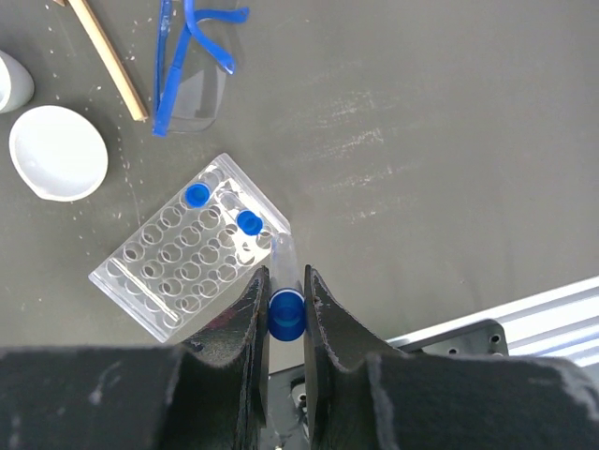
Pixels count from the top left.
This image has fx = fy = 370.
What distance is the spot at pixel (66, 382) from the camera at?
Depth: 0.032 m.
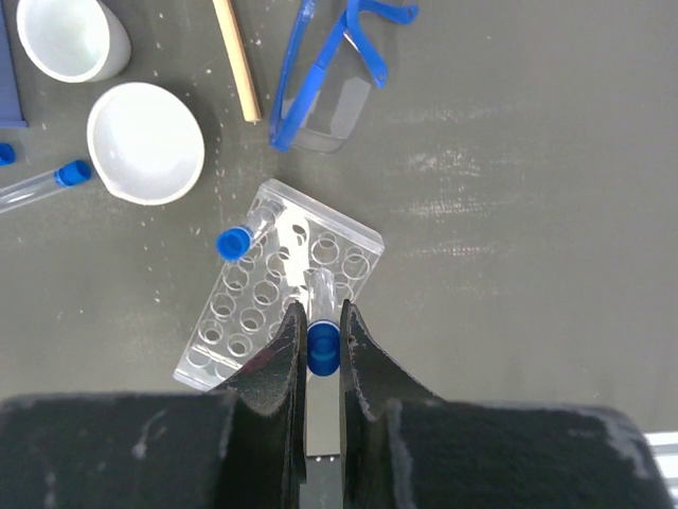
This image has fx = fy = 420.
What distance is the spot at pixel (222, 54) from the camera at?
Depth: 0.235 m.
